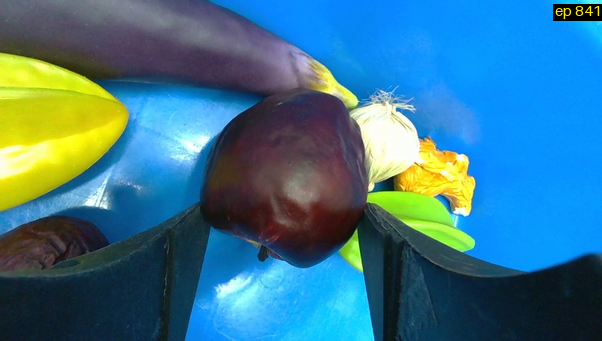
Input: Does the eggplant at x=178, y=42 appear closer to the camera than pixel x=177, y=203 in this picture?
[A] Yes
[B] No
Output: [A] Yes
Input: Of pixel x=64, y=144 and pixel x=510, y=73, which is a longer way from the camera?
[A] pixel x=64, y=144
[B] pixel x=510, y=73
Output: [B] pixel x=510, y=73
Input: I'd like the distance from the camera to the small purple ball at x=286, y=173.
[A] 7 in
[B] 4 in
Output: [B] 4 in
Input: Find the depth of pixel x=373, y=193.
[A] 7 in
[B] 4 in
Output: [A] 7 in
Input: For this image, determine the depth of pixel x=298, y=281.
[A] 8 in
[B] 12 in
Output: [A] 8 in
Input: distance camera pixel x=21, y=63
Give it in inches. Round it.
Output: 4 in
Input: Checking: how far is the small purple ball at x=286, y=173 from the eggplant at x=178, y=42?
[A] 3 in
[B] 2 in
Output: [A] 3 in
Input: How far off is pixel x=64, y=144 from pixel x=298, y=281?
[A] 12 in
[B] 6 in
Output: [B] 6 in
